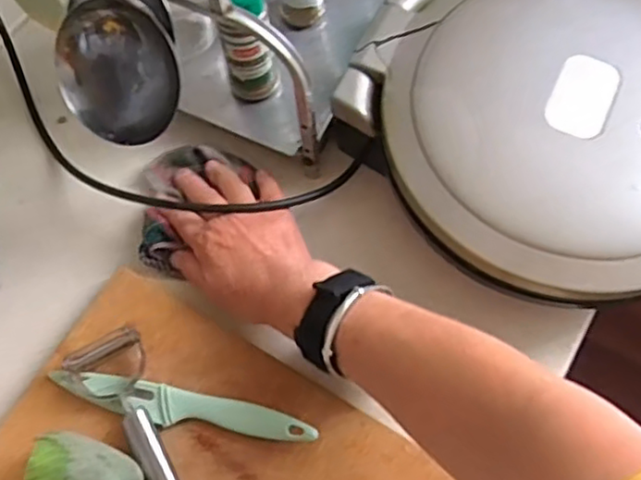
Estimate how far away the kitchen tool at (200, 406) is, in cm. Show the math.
Edges: (51, 379), (318, 438)
Actual span across the line of sight ≈ 19.4 cm
Span in pixels = √((318 − 51)² + (438 − 379)²) = 273 px
Focal length ≈ 660 px
Distance from the camera = focal length × actual span / span in pixels = 660 × 19.4 / 273 = 46.9 cm
